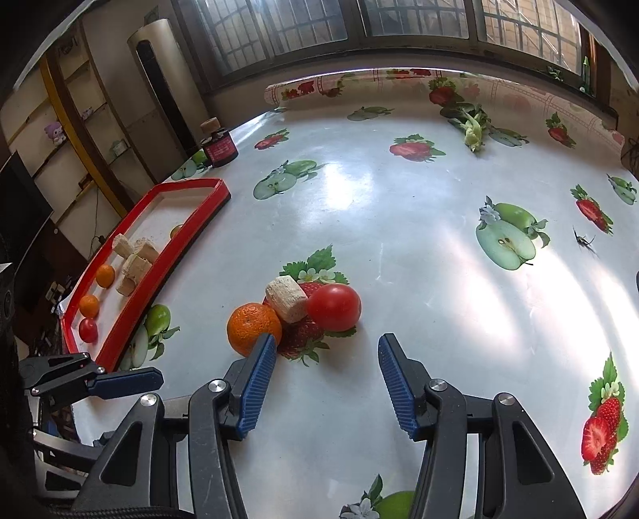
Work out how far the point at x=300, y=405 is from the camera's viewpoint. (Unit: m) 0.136m.
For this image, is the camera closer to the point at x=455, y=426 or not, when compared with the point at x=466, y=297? Yes.
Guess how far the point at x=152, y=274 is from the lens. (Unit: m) 0.212m.
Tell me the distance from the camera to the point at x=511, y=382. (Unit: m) 0.110m.
